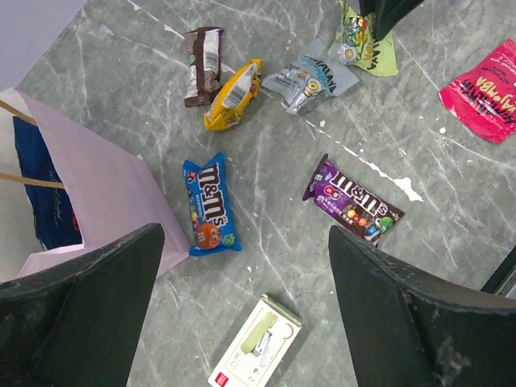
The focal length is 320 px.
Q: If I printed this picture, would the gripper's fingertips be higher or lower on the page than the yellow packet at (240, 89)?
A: The gripper's fingertips are lower in the picture.
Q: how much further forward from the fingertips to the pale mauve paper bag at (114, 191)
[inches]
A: That'd be 4.4 in.
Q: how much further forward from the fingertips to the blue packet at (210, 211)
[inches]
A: That'd be 6.0 in.
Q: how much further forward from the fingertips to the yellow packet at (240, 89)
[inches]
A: That'd be 10.8 in.
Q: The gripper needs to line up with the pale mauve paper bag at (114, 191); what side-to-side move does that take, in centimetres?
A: Around 13.9 cm to the left.
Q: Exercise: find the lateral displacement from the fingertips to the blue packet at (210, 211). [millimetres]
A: About 60 mm to the left, I think.
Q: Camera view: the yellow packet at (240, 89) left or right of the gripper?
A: Left!
